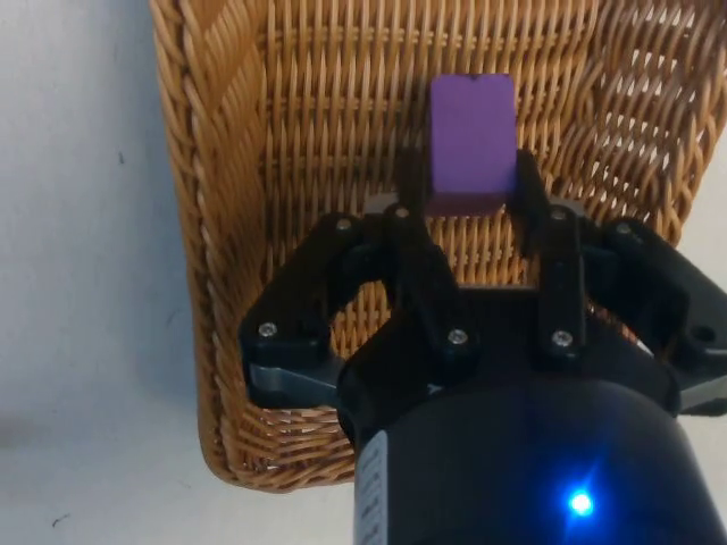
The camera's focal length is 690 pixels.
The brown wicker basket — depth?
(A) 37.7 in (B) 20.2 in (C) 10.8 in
C
